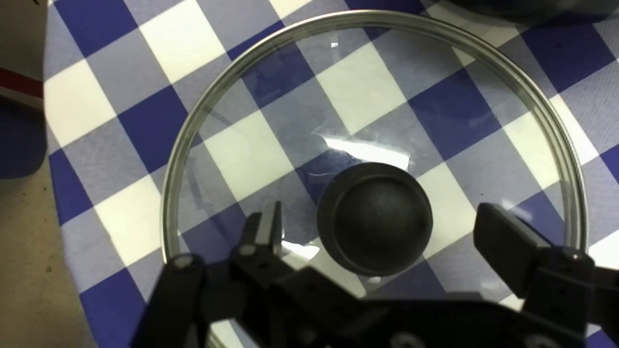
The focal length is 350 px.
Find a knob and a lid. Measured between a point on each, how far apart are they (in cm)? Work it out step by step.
Knob: pixel (375, 220), depth ≈ 16.4 cm
Lid: pixel (375, 193), depth ≈ 16.5 cm
Gap in the image plane ≈ 1.2 cm
Depth gap = 16.5 - 16.4 = 0.1 cm
Total distance = sqrt(gap in the image plane^2 + depth gap^2) = sqrt(1.2^2 + 0.1^2) = 1.2 cm
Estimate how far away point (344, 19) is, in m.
0.218
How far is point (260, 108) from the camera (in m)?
0.220
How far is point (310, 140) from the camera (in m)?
0.218
